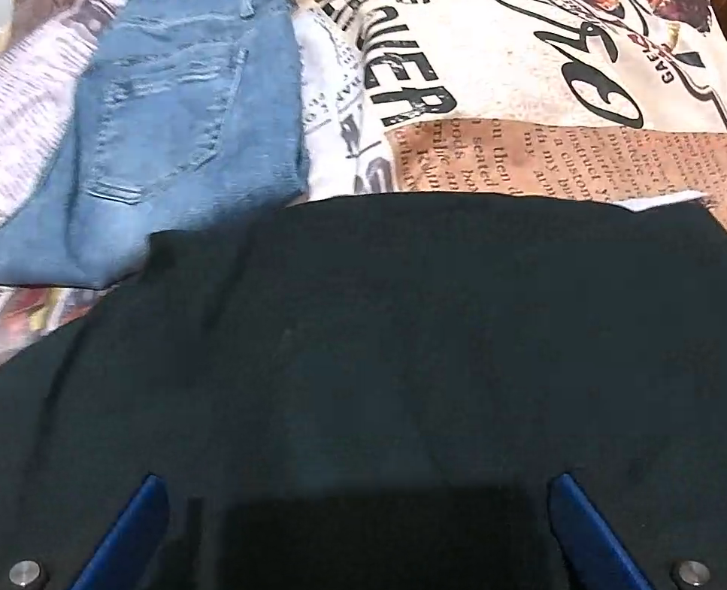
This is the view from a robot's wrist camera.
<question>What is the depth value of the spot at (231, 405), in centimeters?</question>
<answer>14.5</answer>
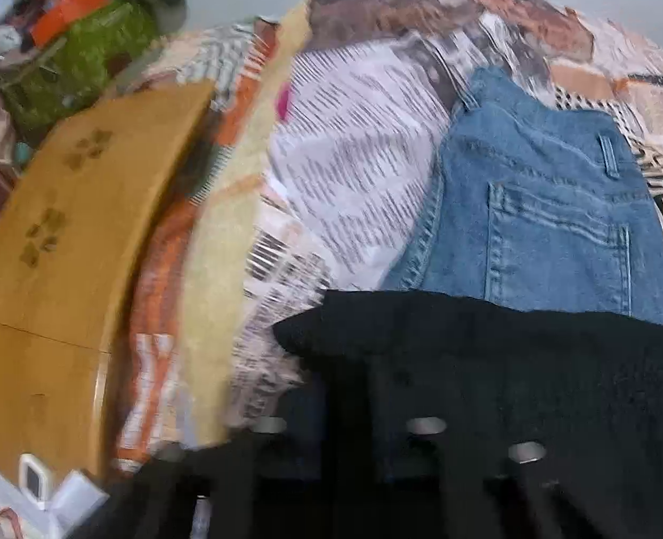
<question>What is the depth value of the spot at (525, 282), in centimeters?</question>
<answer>17.8</answer>
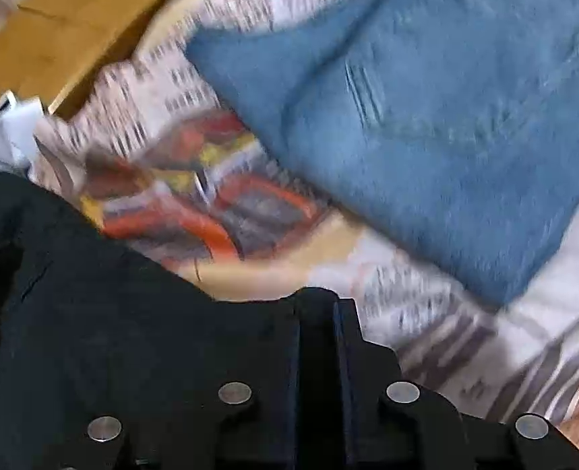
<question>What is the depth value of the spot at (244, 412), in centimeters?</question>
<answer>7.2</answer>
